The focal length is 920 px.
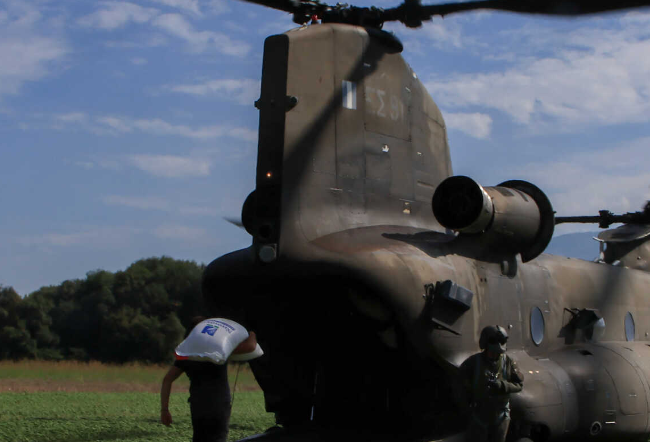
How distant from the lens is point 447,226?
29.7 ft

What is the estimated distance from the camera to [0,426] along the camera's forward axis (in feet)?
40.7

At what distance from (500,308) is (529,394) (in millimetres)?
1203

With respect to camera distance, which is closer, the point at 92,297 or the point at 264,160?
the point at 264,160

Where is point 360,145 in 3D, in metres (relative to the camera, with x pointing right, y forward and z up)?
(0.35, 9.06, 0.74)

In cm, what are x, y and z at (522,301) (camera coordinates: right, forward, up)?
(222, 1029, -90)

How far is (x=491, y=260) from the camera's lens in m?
9.72

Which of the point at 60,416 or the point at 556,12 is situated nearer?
the point at 556,12

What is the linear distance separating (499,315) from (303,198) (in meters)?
2.72

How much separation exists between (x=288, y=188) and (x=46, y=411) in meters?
9.07

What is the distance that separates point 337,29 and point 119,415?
921cm

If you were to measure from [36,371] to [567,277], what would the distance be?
2037 cm

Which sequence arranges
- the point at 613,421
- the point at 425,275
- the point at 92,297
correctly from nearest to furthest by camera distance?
the point at 425,275 → the point at 613,421 → the point at 92,297

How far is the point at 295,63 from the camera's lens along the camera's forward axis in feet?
27.7

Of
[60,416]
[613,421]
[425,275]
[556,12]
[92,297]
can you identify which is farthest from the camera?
[92,297]

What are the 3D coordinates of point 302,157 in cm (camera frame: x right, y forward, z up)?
(-21, 847, 58)

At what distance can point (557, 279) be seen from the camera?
11.3 metres

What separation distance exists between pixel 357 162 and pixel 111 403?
11.1 m

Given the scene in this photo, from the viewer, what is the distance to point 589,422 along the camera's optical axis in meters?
9.80

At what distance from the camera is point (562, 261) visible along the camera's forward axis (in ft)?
38.6

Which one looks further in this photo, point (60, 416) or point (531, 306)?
point (60, 416)

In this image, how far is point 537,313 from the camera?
418 inches

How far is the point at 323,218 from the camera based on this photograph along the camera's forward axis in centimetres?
855
